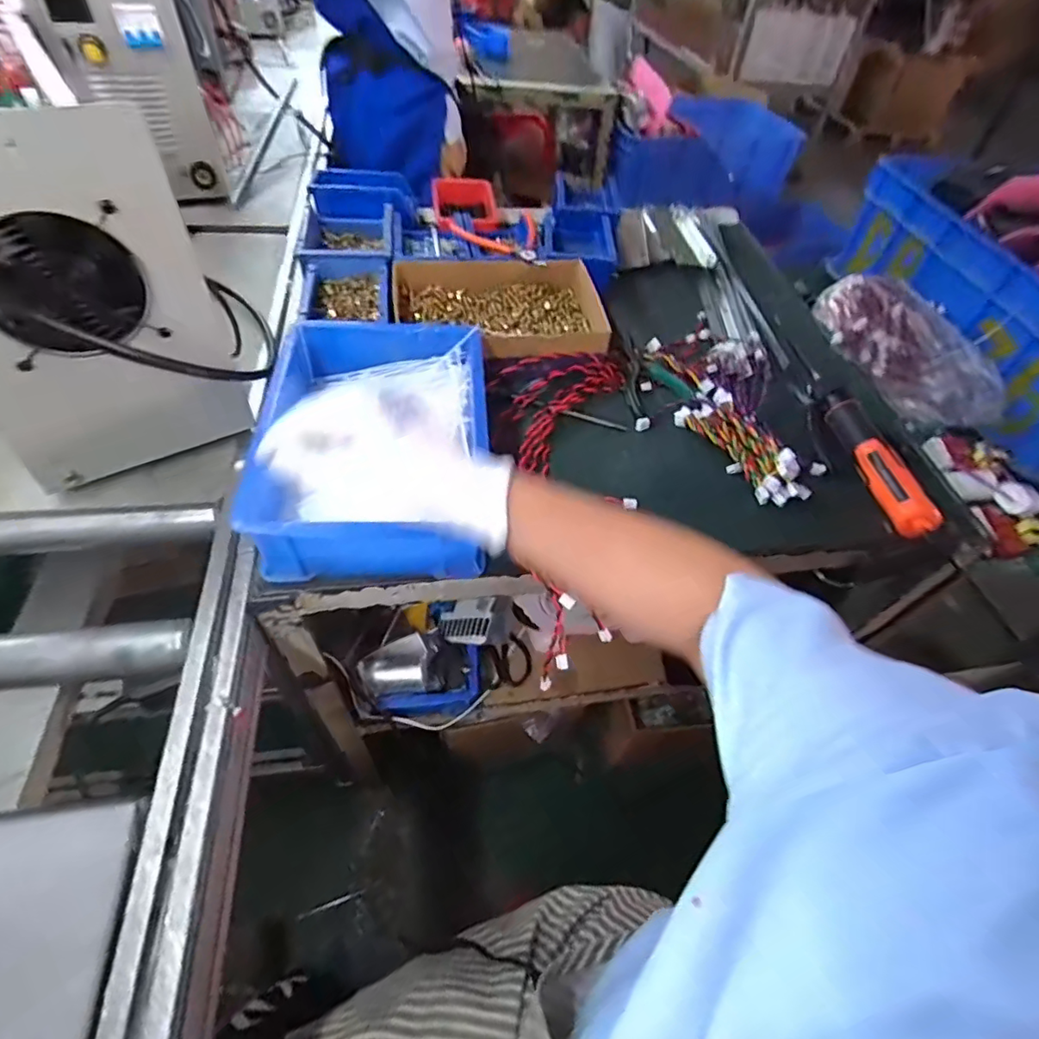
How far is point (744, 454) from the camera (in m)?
0.609
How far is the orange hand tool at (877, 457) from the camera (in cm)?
61.2
